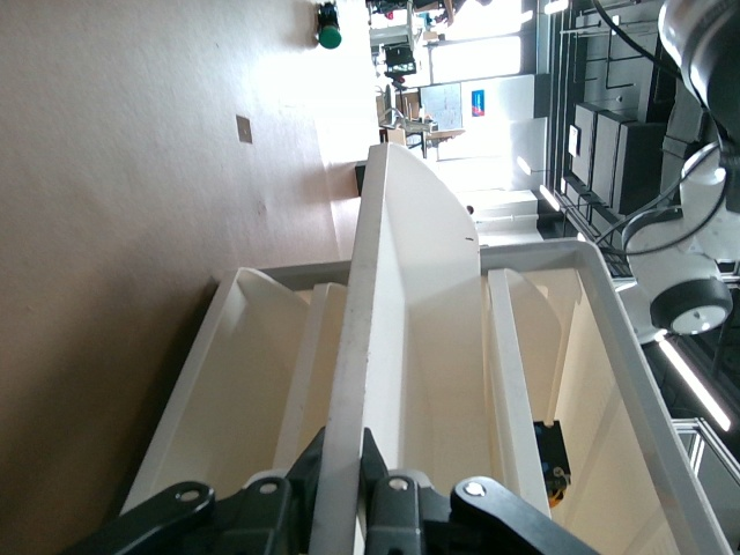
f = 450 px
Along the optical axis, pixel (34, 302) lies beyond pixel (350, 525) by 77 millimeters.
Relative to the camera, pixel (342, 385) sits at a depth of 153 millimeters.
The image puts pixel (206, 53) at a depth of 361 millimeters.
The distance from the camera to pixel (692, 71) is 446 millimeters.
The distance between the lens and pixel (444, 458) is 321 millimeters.
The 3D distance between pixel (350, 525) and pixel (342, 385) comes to 45 millimeters.
